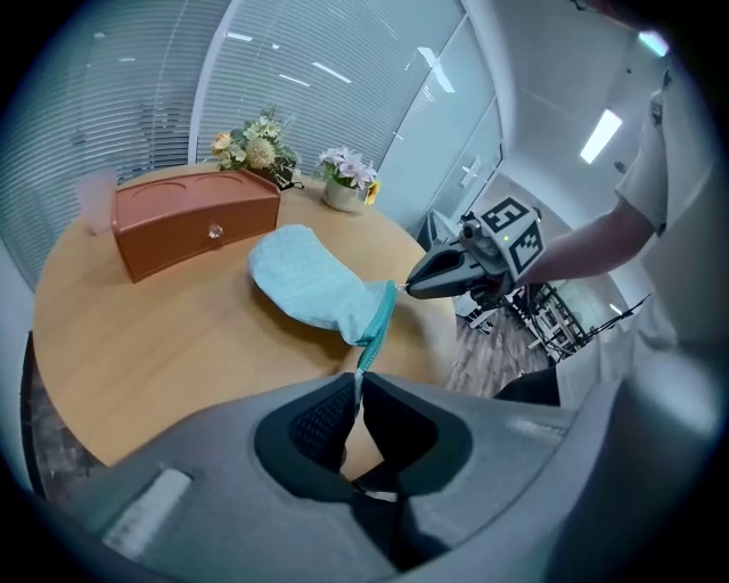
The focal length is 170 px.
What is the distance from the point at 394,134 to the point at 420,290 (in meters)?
1.305

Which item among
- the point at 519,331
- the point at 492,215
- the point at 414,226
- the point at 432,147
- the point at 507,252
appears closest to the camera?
the point at 507,252

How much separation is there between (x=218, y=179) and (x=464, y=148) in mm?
2411

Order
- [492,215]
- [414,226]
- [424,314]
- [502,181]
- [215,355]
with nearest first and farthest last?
[215,355] < [492,215] < [424,314] < [414,226] < [502,181]

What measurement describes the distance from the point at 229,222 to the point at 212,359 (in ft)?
0.624

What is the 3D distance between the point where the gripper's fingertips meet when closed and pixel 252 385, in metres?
0.110

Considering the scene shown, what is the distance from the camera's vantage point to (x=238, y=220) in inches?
8.56

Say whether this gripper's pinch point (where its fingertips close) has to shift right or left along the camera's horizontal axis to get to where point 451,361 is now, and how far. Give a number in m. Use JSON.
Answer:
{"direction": "right", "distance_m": 0.143}

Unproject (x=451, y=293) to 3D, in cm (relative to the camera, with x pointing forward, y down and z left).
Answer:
(21.8, 0.5, -12.2)

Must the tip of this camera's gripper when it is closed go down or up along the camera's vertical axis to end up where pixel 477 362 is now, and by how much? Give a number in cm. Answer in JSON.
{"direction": "down", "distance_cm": 68.4}

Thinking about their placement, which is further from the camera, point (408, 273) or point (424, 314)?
point (408, 273)

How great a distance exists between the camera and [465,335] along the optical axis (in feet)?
5.554

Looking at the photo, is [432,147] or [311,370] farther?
[432,147]

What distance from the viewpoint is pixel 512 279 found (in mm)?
183

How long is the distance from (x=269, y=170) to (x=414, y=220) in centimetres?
201.4

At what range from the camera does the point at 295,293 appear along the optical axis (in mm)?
173

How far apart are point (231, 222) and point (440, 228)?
1.750 m

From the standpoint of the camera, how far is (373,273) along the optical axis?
33.9cm

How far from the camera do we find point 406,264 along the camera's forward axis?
0.444m

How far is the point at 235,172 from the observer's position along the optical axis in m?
0.260

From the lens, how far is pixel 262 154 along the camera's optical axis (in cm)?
27.5

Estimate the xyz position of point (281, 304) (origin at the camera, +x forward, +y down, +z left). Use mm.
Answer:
(160, 15, 78)

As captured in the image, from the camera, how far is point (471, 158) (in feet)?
5.677

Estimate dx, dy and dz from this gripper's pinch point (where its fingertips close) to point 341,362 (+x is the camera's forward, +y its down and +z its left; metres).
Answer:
(0.070, 0.027, 0.030)

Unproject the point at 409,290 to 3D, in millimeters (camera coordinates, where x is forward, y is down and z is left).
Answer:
(241, 2, -69)

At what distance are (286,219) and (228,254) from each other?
0.579ft

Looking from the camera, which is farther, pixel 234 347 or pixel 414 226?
pixel 414 226
